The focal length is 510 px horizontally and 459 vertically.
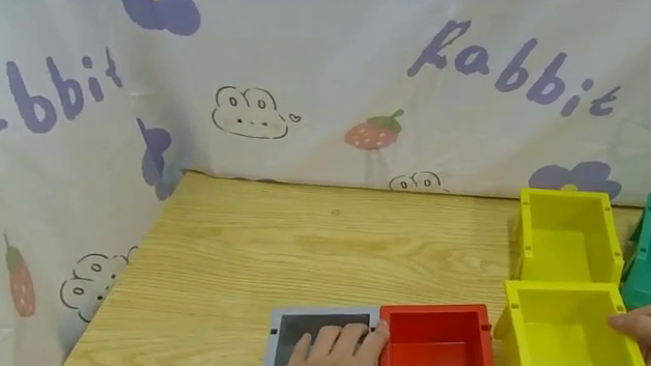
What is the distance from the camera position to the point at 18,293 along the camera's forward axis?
497 mm

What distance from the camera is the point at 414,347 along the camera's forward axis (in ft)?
1.708

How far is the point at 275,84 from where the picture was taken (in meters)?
0.619

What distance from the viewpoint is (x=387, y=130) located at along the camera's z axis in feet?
2.065

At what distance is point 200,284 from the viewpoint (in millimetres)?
630

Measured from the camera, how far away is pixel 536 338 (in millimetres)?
471

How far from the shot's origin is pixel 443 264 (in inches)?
23.85

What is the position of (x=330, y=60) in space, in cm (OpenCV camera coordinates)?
(0.8, -14.4, 57.4)

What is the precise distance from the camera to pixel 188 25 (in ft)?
1.927

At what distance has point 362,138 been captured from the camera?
2.122 feet

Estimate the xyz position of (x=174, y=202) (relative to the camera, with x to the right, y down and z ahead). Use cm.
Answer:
(-20.5, 3.3, 74.9)

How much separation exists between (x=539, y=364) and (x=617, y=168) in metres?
0.298

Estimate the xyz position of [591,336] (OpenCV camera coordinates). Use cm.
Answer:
(25.9, 16.5, 44.9)

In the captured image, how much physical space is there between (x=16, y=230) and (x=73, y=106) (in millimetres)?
143
